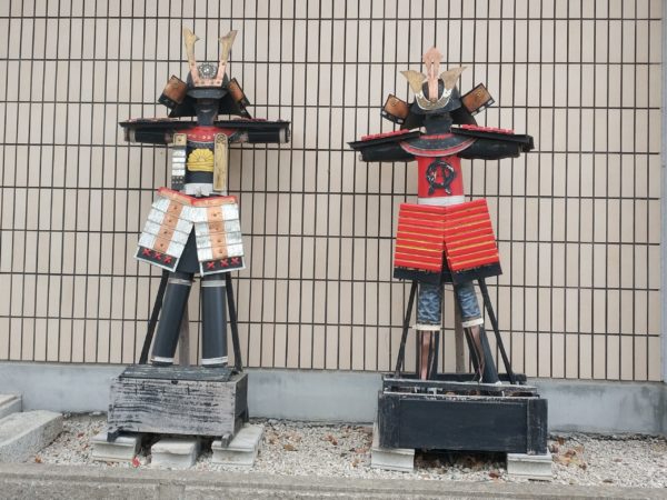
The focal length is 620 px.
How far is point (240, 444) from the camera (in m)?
2.83
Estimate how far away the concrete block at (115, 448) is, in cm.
289.0
